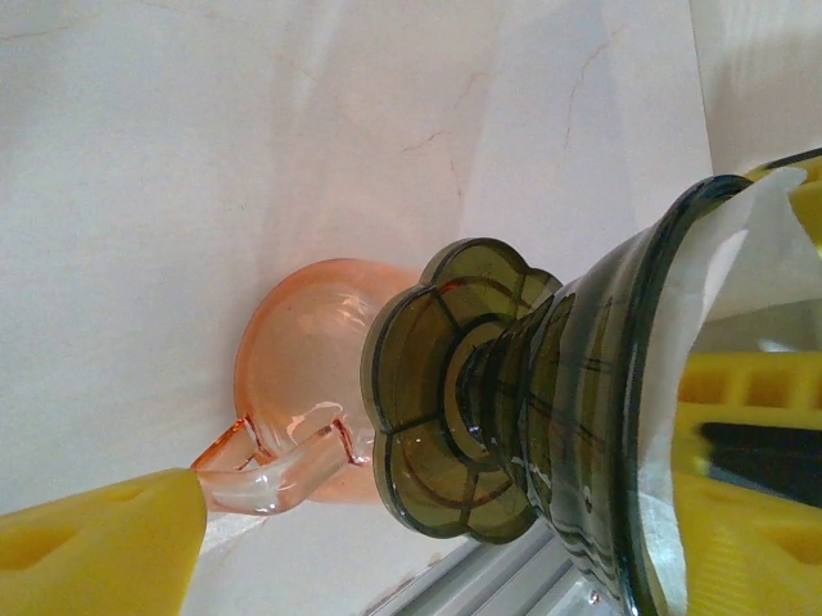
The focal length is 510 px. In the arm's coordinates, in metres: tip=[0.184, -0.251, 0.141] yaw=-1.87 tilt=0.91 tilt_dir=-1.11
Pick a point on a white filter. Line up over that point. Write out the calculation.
White filter: at (732, 295)
Spot straight below the gripper: (265, 456)
Error right in the image ≈ 0.058 m
Error up in the image ≈ 0.039 m
Image right, in the arm's axes = (cos(yaw), sin(yaw)) = (cos(-1.87), sin(-1.87)) = (-0.295, -0.956)
Image up, in the arm's axes = (-sin(yaw), cos(yaw)) = (0.956, -0.295)
Move = error right × image right + error up × image up = 0.058 × (-0.295, -0.956) + 0.039 × (0.956, -0.295) = (0.020, -0.067) m
Goal = tip + move = (0.184, -0.251) + (0.020, -0.067) = (0.204, -0.318) m
Distance to move = √(0.020² + (-0.067)²) = 0.070 m
Lined up before moving (within 0.02 m)? 0.070 ≥ 0.02, so no
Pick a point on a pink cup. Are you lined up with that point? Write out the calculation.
Pink cup: at (301, 334)
Spot straight below the gripper: (265, 456)
Error right in the image ≈ 0.043 m
Error up in the image ≈ 0.040 m
Image right, in the arm's axes = (cos(yaw), sin(yaw)) = (cos(-1.87), sin(-1.87)) = (-0.295, -0.956)
Image up, in the arm's axes = (-sin(yaw), cos(yaw)) = (0.956, -0.295)
Move = error right × image right + error up × image up = 0.043 × (-0.295, -0.956) + 0.040 × (0.956, -0.295) = (0.026, -0.053) m
Goal = tip + move = (0.184, -0.251) + (0.026, -0.053) = (0.210, -0.304) m
Distance to move = √(0.026² + (-0.053)²) = 0.059 m
Lined up (within 0.02 m)? 0.059 ≥ 0.02, so no
